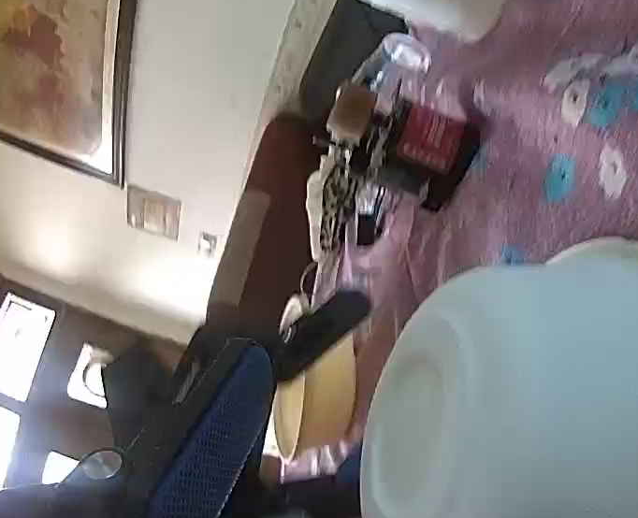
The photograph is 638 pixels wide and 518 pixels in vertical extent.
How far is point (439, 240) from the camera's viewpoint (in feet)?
1.155

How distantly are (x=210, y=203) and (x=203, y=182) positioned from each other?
13.5cm

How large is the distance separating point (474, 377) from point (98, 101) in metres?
2.502

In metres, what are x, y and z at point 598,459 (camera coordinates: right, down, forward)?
(0.060, 0.048, 0.115)

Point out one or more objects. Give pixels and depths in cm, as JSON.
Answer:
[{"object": "white bowl", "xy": [542, 457], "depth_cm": 11.7}]

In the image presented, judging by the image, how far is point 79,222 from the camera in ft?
9.998

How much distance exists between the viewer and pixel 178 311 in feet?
11.817

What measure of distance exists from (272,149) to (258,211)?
29.3 cm

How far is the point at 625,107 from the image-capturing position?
17.8 centimetres

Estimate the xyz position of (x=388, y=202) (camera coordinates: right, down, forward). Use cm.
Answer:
(6.6, -5.4, 54.1)

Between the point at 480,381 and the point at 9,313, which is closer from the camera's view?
the point at 480,381

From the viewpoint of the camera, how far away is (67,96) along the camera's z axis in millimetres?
2325

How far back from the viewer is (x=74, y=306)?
3.688m

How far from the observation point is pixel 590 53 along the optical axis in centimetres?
21.3

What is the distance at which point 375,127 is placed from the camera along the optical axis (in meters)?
0.349

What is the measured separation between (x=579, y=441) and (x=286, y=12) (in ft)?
6.373

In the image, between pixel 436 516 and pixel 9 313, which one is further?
pixel 9 313

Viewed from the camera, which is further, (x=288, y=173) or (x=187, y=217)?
(x=187, y=217)
